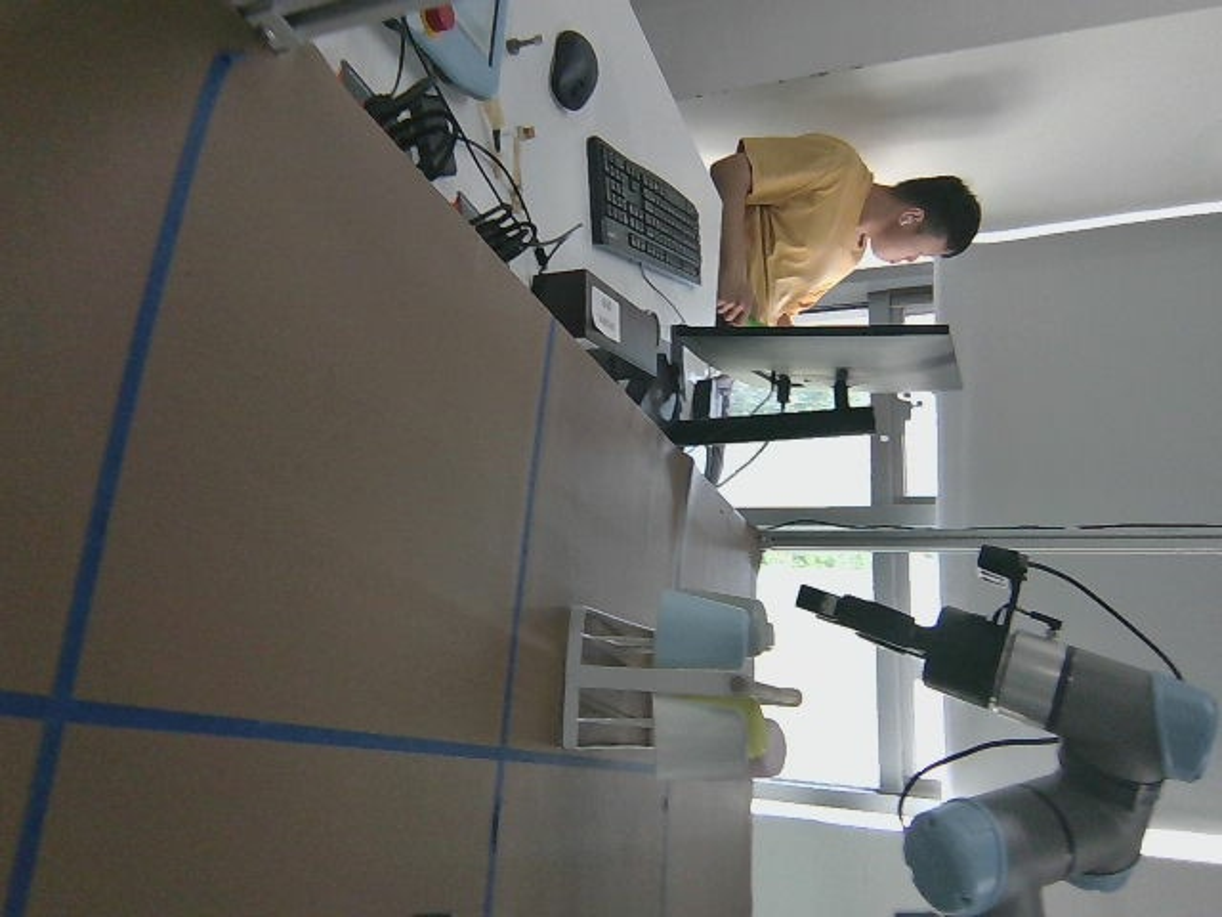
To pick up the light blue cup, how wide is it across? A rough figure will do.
Approx. 85 millimetres
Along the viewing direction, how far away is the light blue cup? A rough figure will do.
Approx. 826 millimetres
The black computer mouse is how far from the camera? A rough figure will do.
Approx. 1104 millimetres
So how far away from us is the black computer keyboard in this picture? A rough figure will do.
Approx. 1306 millimetres
